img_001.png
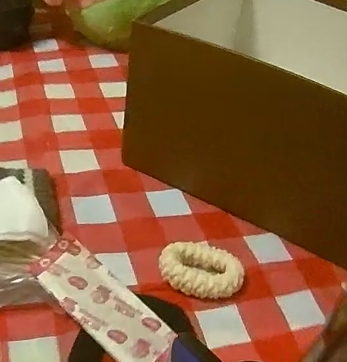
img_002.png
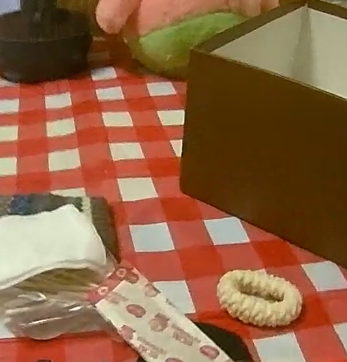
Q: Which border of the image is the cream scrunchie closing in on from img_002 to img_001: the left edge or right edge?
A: Left edge.
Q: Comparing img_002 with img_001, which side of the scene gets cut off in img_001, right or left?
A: Left.
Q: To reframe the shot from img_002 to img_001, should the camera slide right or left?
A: Right.
